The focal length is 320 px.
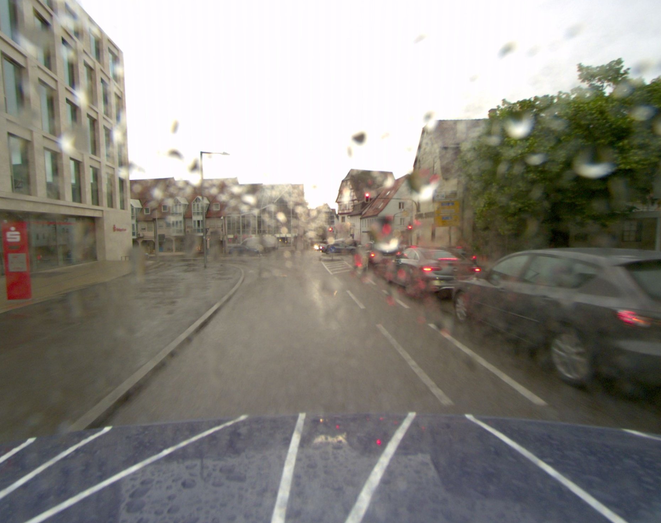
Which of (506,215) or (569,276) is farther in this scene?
(506,215)

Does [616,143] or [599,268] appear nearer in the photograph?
[599,268]

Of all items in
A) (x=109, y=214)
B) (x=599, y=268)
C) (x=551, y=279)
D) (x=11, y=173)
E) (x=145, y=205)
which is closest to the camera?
(x=599, y=268)

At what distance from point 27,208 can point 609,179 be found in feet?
91.9

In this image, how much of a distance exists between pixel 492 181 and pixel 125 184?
30332 millimetres

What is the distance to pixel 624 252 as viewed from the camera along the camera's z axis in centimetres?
2566

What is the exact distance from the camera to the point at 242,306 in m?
8.77

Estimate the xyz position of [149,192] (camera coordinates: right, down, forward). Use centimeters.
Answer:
(-3433, -1303, 5768)

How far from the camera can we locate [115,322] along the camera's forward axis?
6750 millimetres

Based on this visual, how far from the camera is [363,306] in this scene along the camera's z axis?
8428 millimetres

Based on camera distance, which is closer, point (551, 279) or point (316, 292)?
point (551, 279)

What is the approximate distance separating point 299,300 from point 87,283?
11920 mm

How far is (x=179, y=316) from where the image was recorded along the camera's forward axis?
717 centimetres

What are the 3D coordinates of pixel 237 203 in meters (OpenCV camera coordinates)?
(-16.14, -9.85, 53.85)

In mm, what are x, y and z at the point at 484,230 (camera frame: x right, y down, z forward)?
(9505, -1987, 21372)

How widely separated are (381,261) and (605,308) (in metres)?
12.9

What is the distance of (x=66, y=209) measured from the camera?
18.9m

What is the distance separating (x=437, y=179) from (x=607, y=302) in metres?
28.2

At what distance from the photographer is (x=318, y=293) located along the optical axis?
420 inches

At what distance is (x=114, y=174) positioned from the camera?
26.1 metres

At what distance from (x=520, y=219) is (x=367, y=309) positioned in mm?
13388

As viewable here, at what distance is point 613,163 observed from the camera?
1521 centimetres

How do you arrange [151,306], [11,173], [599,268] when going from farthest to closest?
[11,173] > [151,306] > [599,268]
